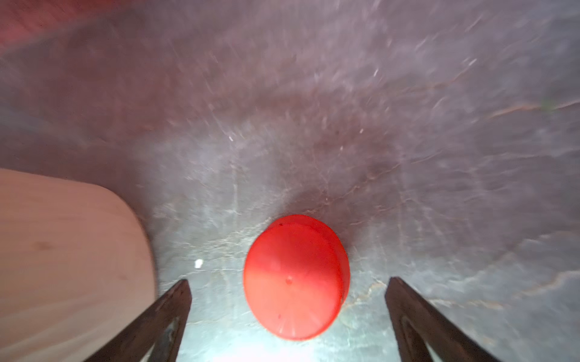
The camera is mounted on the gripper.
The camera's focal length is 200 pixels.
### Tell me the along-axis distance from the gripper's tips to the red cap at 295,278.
22 millimetres

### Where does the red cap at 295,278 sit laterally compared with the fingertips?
5 millimetres right

